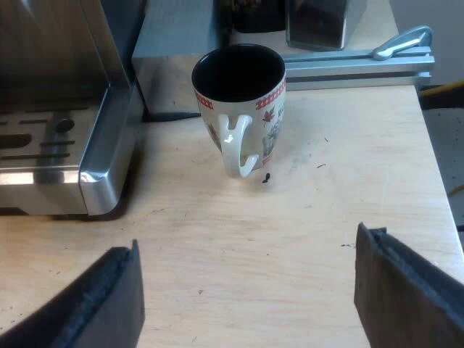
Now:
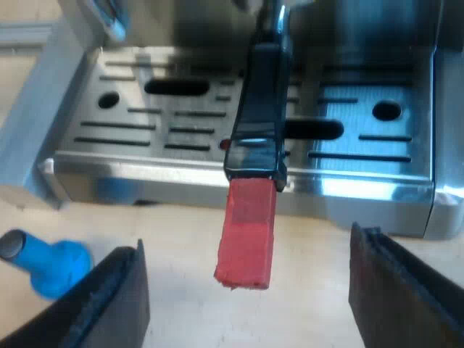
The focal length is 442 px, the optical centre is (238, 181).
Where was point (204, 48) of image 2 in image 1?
out of view
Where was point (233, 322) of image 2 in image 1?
out of view
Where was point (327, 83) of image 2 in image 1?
[29, 110]
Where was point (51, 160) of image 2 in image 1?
out of view
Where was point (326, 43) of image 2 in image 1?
[34, 85]
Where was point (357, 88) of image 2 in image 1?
[49, 113]
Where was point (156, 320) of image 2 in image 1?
out of view
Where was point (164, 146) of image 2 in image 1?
out of view
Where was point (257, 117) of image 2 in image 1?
out of view
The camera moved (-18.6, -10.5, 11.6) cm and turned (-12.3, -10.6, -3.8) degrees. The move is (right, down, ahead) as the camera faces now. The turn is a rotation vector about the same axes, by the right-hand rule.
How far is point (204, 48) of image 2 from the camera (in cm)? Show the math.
Match in image 1: out of view, so can't triangulate
Estimated depth ≈ 37.9 cm
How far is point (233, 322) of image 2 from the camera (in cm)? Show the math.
Match in image 1: out of view, so can't triangulate
Estimated depth ≈ 32.2 cm
